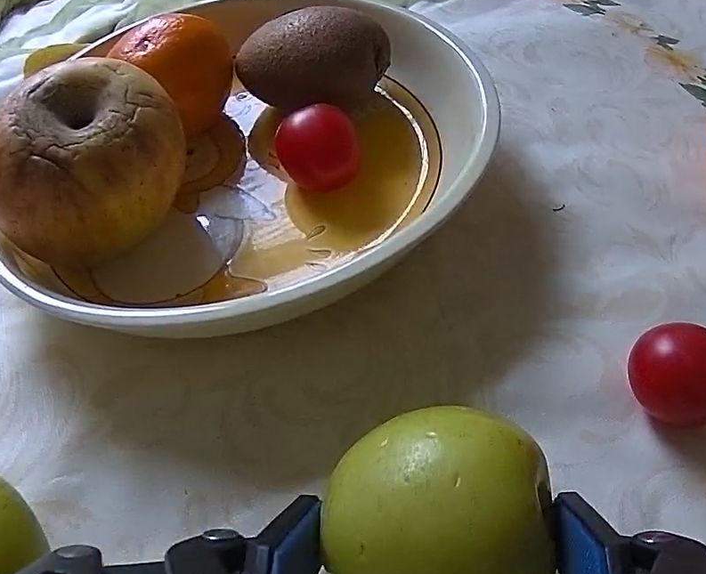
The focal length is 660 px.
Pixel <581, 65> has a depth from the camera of 11.7 inches.
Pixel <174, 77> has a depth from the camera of 9.3 inches.
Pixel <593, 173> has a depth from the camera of 9.7 inches.
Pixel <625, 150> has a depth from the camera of 10.1 inches.
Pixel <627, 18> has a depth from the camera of 13.2 inches.
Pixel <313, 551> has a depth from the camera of 4.9 inches.
